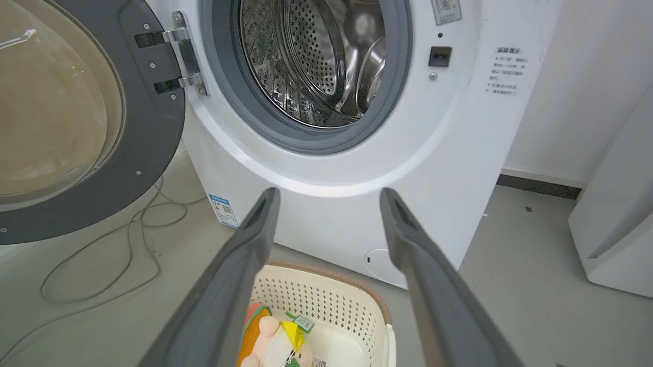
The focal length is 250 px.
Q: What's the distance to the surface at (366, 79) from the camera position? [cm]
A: 70 centimeters
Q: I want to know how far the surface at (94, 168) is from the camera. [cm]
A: 39 centimeters
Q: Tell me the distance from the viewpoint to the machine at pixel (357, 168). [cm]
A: 42 centimeters
